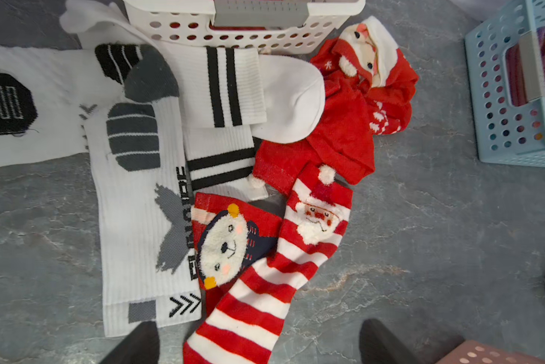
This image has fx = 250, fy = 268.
Turned upside down, would this picture show the white sock at (134,134) on the gripper's left?
no
With the gripper at the image centre, which of its sides is more likely to bump the white basket at (172,9), right or left?
left
